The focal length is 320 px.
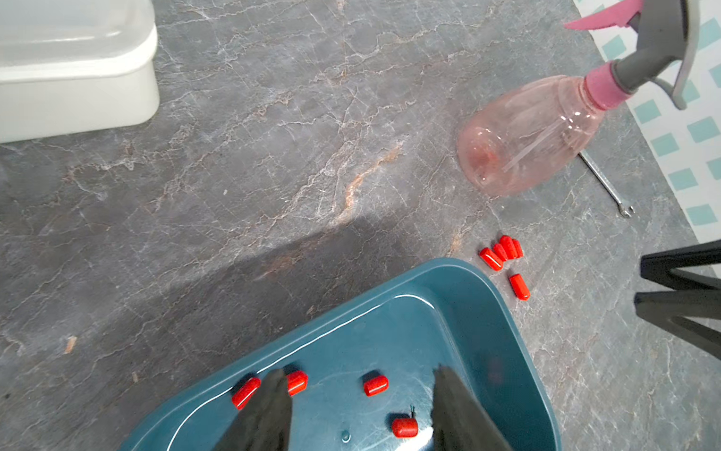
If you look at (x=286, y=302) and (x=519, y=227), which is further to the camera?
(x=519, y=227)

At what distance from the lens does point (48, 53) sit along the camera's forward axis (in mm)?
138

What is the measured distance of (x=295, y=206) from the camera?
25.1 centimetres

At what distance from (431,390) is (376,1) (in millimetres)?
366

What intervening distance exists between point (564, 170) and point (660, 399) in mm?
256

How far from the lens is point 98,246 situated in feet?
0.640

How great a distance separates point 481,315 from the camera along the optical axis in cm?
23.9

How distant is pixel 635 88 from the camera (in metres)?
0.218

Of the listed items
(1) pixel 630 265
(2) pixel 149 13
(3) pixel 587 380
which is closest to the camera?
(2) pixel 149 13

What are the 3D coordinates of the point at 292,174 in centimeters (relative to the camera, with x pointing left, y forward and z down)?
(5.6, 25.6, -4.0)

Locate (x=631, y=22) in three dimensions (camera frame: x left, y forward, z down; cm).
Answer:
(-18.3, 21.1, -12.9)

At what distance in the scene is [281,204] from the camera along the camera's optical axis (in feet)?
0.810

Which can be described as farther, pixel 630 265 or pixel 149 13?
pixel 630 265

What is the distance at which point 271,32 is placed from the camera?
278mm

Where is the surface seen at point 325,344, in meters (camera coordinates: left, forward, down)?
(0.026, 0.232, 0.080)

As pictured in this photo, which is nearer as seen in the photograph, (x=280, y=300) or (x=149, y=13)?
(x=149, y=13)

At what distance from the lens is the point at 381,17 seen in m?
0.337

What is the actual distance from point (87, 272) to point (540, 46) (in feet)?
1.837

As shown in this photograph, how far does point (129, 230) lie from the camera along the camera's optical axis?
203 mm

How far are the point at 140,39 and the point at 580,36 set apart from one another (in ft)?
1.979

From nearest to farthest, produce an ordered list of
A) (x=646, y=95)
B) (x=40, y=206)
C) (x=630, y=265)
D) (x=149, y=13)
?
(x=149, y=13), (x=40, y=206), (x=630, y=265), (x=646, y=95)

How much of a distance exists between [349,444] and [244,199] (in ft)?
0.585

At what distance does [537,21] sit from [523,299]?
0.391m
